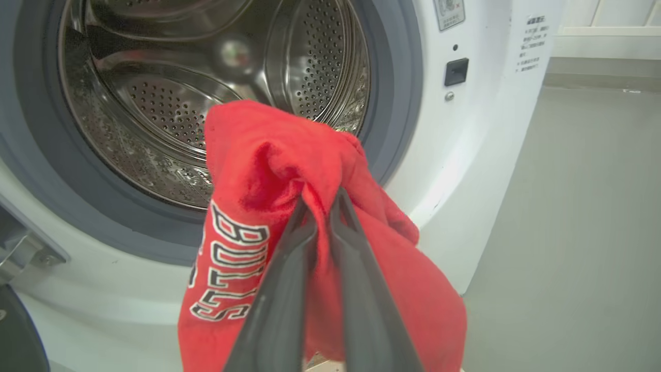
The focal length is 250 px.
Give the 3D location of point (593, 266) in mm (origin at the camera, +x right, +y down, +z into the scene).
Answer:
(577, 190, 523)

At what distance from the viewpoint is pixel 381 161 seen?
0.904 ft

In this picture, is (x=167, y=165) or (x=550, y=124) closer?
(x=167, y=165)

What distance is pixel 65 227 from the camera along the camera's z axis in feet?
0.71

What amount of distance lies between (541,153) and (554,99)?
0.48 meters

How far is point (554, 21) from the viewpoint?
214 millimetres

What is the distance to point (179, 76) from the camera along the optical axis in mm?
510

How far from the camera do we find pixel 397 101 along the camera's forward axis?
0.783 ft

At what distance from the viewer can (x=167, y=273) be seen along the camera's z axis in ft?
0.91

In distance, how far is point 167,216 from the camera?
29.6cm

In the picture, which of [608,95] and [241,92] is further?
[608,95]

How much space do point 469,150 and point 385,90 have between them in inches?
4.72

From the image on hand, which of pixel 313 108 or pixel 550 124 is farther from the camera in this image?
pixel 550 124

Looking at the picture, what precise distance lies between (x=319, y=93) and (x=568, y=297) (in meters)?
0.69

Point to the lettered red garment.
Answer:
[268, 154]

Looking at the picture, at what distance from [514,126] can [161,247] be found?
0.40 meters

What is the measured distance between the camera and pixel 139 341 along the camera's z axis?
30.0 centimetres

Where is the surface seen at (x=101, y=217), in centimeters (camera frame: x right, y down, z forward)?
(-20.4, 3.4, 22.2)
